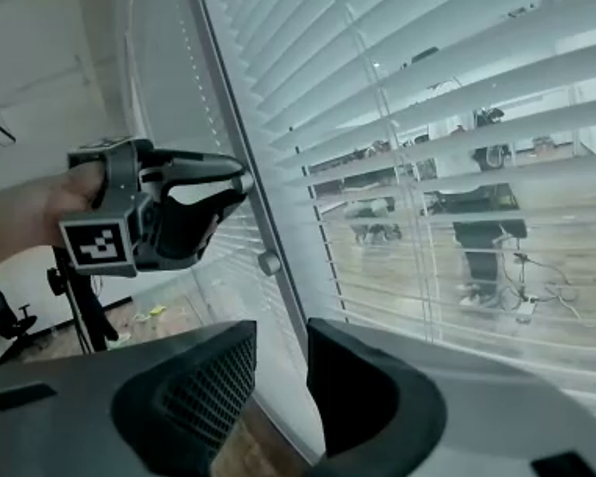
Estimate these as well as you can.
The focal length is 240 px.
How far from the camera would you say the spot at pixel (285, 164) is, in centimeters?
26.2 centimeters
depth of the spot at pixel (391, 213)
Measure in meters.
0.184 meters
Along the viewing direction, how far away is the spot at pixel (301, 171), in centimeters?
25.4 centimeters
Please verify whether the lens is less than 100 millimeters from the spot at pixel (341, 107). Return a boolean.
false
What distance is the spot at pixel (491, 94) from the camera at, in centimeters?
9.3 centimeters
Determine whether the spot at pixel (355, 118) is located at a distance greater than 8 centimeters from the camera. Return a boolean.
true
